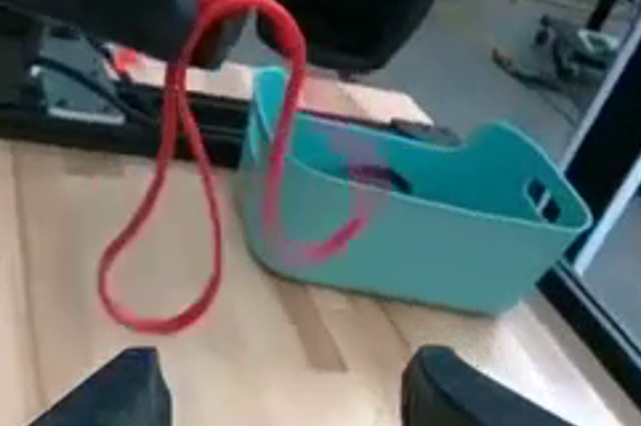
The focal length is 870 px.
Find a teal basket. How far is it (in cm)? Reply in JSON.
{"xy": [477, 222], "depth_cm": 47.6}
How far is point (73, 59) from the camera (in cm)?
60.1
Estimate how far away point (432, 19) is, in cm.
383.7
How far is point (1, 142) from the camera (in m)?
0.550
